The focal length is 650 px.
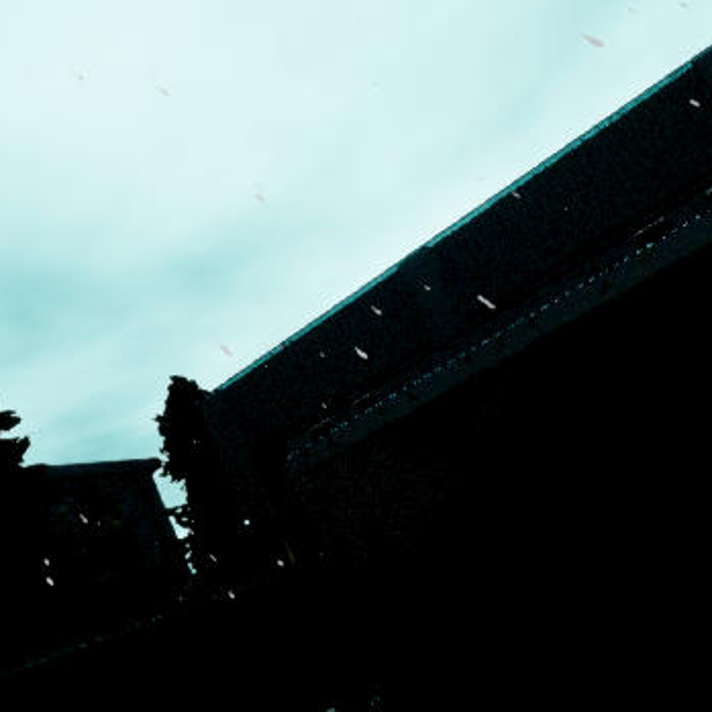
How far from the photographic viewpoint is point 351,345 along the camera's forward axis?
19.3m

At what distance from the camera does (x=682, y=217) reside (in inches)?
95.8

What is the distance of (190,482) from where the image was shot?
75.6 feet

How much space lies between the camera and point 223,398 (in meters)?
21.1

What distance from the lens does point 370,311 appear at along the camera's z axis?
19.1 metres
